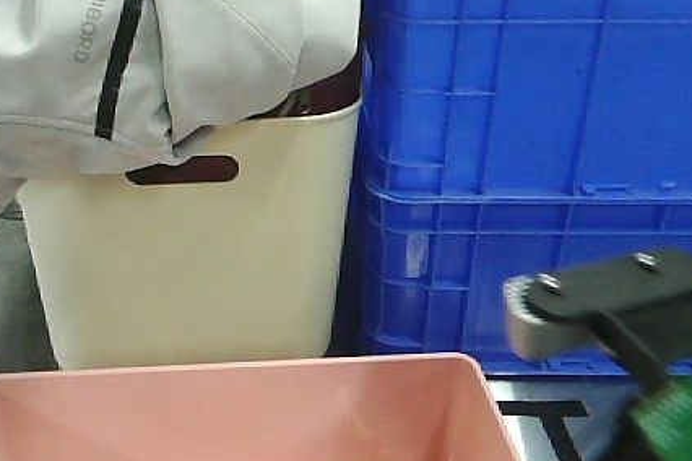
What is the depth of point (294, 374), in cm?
51.3
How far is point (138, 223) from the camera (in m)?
0.561
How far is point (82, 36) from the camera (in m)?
0.412
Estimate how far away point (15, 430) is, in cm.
51.7
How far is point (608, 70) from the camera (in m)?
0.543
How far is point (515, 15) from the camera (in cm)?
52.2
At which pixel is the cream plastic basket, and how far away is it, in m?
(252, 265), 0.586 m
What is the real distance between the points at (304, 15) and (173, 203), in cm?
17.4
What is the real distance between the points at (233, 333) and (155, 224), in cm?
11.2
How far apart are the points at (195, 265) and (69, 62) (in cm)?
21.2
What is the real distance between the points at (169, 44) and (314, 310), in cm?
27.4
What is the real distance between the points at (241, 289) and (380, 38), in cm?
20.9
